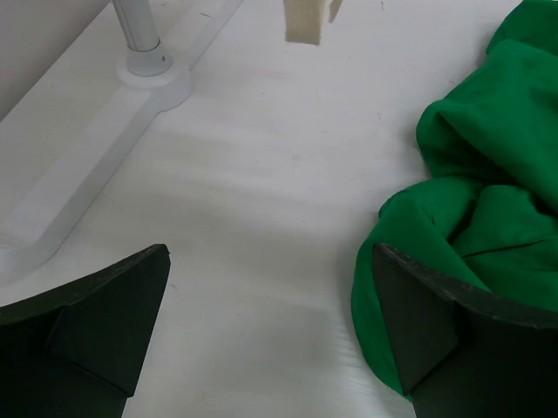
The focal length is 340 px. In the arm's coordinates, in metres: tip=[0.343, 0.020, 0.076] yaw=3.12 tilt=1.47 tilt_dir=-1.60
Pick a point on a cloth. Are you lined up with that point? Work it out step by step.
Cloth: pixel (479, 222)
Going straight down, the gripper lands at: (271, 301)
Offset right in the image ≈ 0.117 m
Offset up in the image ≈ 0.031 m
Image right, in the arm's axes = (cos(yaw), sin(yaw)) = (cos(3.12), sin(3.12)) = (-1.000, 0.022)
Image up, in the arm's axes = (-sin(yaw), cos(yaw)) = (-0.022, -1.000)
Move = offset right * image right + offset up * image up = 0.117 * (-1.000, 0.022) + 0.031 * (-0.022, -1.000) = (-0.118, -0.028) m
Target = tip + move = (0.343, 0.020) + (-0.118, -0.028) = (0.225, -0.008) m
Distance to move = sqrt((-0.118)^2 + (-0.028)^2) = 0.121 m
Lined up (within 0.02 m)? 0.121 >= 0.02, so no
